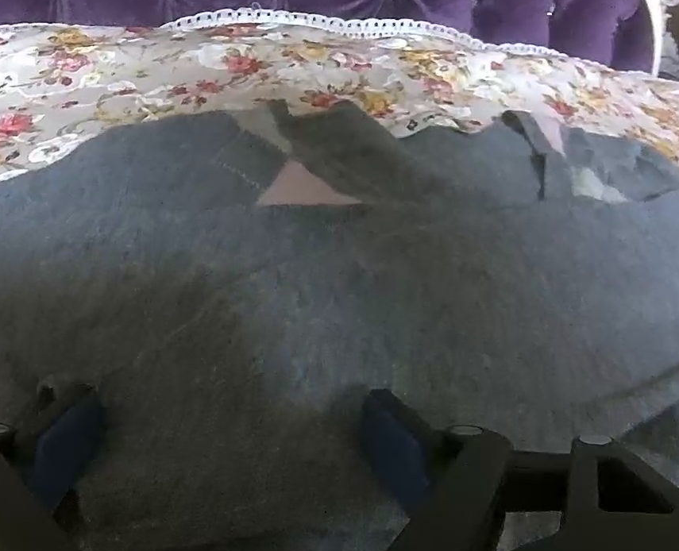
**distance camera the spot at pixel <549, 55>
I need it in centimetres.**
46.3 centimetres

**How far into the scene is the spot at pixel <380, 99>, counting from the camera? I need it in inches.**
13.4 inches

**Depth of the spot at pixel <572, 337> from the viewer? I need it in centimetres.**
19.4 centimetres

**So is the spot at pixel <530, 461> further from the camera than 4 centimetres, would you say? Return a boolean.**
true

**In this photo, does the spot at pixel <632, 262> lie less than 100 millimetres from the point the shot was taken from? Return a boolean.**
false

